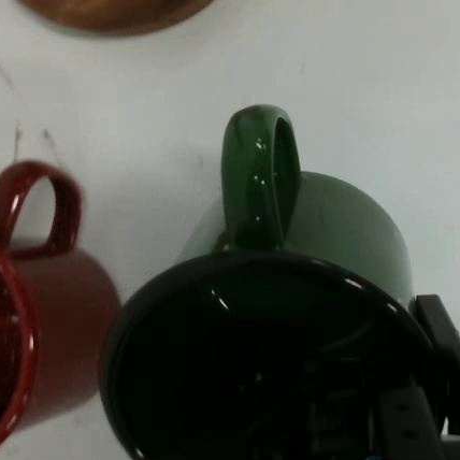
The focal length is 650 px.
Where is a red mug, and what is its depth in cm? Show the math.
Location: (40, 305)
Opposite edges: (41, 163), (41, 419)
Span in the image = 419 - 163 = 256 px
Physical span ≈ 9.8 cm
Distance from the camera = focal length * physical span / span in the image = 650 * 9.8 / 256 = 24.9 cm
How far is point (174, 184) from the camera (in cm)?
29.4
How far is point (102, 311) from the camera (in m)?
0.28
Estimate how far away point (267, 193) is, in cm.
14.9
